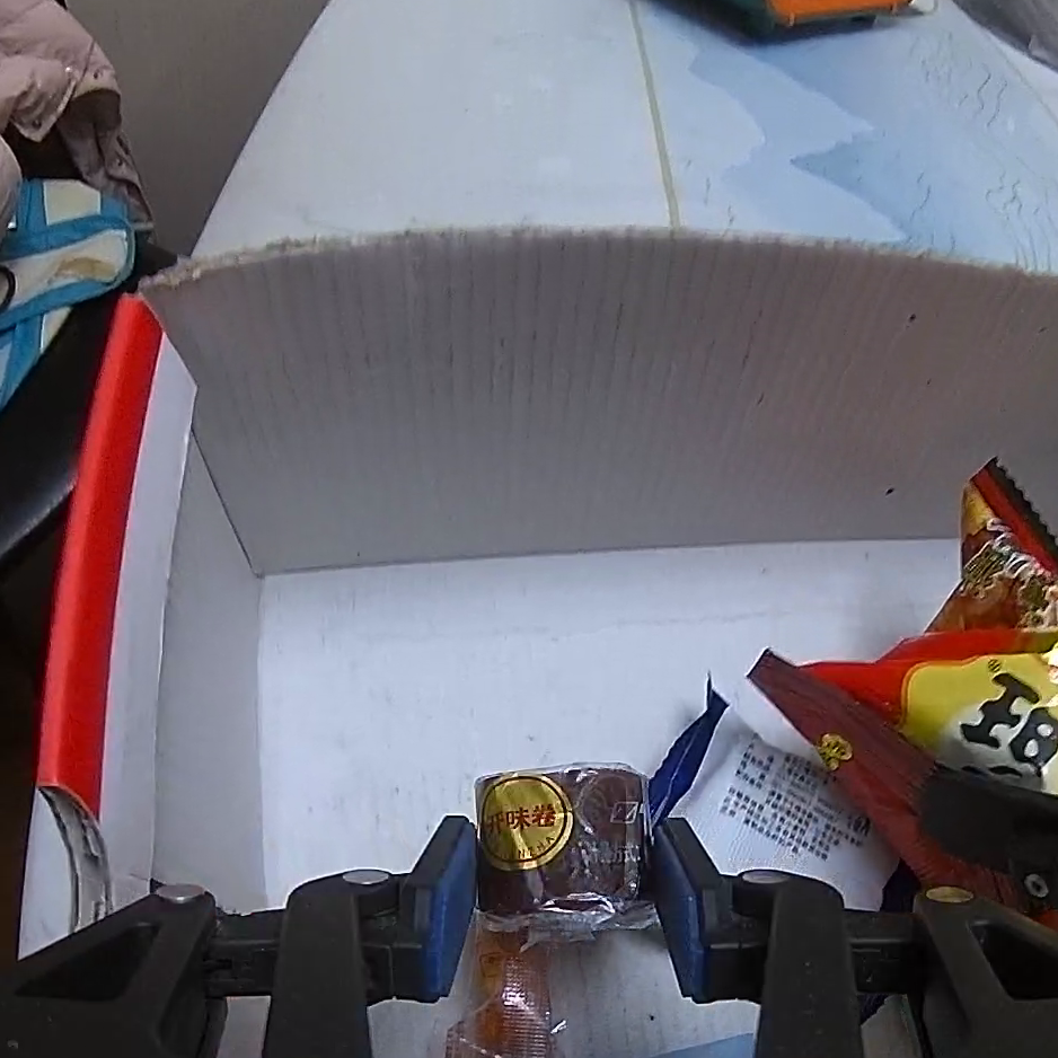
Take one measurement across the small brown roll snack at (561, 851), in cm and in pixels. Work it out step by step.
Physical span ≈ 3.1 cm
Opposite edges: (556, 769), (567, 937)
Span in pixels = √((567 - 556)² + (937 - 769)²) = 168 px
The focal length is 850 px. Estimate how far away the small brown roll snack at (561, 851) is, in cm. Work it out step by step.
Distance from the camera = focal length × physical span / span in pixels = 850 × 3.1 / 168 = 15.7 cm
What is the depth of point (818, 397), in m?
0.186
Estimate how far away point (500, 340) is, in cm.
16.2
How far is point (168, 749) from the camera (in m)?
0.136
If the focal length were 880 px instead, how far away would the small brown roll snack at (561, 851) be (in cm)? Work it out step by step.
Distance from the camera = focal length × physical span / span in pixels = 880 × 3.1 / 168 = 16.2 cm
